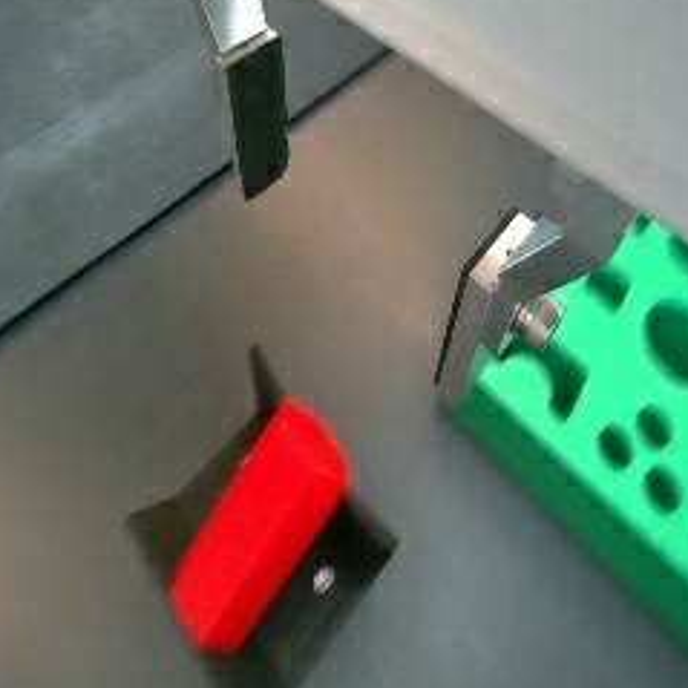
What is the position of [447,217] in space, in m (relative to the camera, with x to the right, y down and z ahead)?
(0.096, -0.088, 0.421)

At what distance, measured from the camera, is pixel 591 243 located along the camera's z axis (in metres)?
0.090

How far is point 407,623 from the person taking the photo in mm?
289

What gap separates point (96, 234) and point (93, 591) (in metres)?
0.208

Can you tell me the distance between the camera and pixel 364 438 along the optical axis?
33.3 centimetres

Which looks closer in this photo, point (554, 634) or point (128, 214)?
point (554, 634)

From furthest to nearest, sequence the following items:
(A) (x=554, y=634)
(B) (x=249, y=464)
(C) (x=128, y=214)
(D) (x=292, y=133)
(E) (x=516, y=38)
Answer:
1. (D) (x=292, y=133)
2. (C) (x=128, y=214)
3. (A) (x=554, y=634)
4. (B) (x=249, y=464)
5. (E) (x=516, y=38)

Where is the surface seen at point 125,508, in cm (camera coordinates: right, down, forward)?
(-14.9, 8.4, 29.9)

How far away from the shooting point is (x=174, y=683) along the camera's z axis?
26.4cm

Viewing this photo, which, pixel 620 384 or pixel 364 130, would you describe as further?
pixel 364 130

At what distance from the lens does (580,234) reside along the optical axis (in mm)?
90

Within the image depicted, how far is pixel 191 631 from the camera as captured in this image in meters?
0.235

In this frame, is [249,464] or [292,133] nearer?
[249,464]

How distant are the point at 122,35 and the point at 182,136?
0.073 metres

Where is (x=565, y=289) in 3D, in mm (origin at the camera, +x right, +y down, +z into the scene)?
(165, -31, 338)

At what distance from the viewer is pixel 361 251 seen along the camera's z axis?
1.304ft

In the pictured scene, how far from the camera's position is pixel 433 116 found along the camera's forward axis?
1.544 ft

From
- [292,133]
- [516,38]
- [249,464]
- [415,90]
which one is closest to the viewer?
[516,38]

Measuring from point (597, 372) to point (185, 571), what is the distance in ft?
0.925

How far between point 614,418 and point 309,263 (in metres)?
0.243

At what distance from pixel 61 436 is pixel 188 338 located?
0.103m

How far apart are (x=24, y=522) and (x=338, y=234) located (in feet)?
0.942

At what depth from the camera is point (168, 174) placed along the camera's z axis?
387 millimetres
